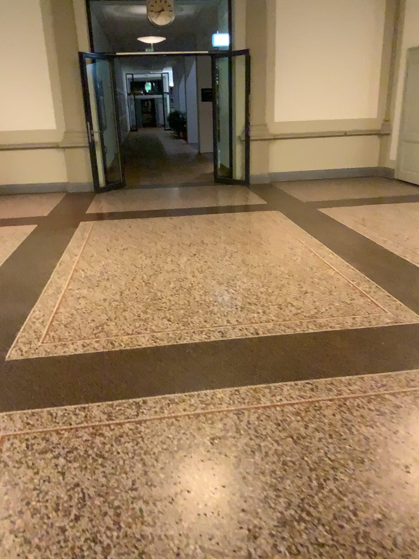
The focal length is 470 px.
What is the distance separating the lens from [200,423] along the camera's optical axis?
2184 mm

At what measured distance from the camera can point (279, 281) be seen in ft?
12.7

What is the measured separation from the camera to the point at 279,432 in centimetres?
212

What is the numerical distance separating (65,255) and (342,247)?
9.20ft

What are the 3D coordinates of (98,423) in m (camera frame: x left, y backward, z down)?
(0.52, -2.20, 0.71)

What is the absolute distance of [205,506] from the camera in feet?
5.71

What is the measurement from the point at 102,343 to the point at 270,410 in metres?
1.23

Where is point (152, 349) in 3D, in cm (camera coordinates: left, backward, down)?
(35, -289, 47)

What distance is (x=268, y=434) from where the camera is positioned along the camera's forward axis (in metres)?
2.10

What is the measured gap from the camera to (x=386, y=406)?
2.27m

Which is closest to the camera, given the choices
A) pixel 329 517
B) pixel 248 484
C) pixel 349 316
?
pixel 329 517

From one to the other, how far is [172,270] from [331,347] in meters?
1.80

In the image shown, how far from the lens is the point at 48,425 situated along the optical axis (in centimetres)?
220

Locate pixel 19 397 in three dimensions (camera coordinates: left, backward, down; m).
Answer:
(0.98, -2.42, 0.65)

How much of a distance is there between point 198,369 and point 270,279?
149 cm

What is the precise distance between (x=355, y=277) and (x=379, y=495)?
2374 mm

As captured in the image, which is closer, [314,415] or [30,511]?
[30,511]

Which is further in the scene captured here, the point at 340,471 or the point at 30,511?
the point at 340,471

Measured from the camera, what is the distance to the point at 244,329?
3092 millimetres

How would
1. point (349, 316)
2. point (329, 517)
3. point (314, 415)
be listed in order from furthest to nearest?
point (349, 316) → point (314, 415) → point (329, 517)

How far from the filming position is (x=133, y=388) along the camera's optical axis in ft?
8.11

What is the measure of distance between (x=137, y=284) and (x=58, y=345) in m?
1.09

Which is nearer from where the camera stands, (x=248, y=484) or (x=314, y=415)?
(x=248, y=484)
